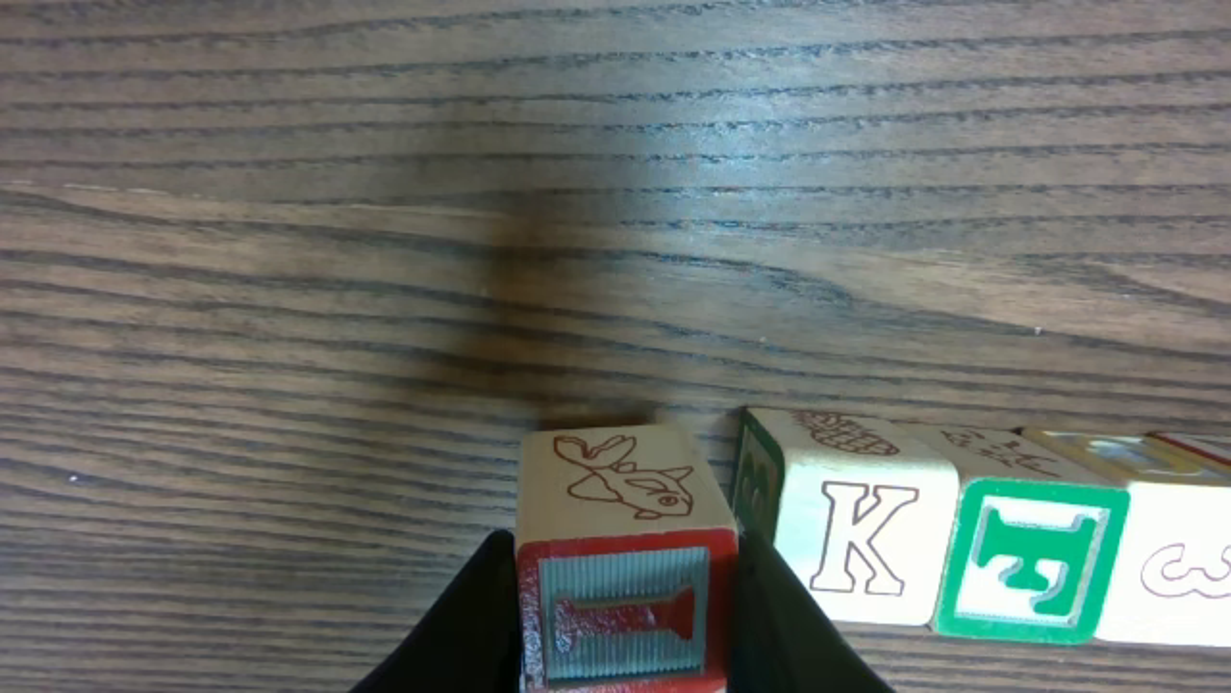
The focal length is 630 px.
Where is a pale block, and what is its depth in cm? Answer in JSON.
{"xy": [1168, 593], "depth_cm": 10.8}
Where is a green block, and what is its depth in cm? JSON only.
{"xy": [1035, 532], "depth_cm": 10.4}
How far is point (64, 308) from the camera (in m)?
0.120
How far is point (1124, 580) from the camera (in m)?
0.107
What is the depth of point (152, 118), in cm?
11.4
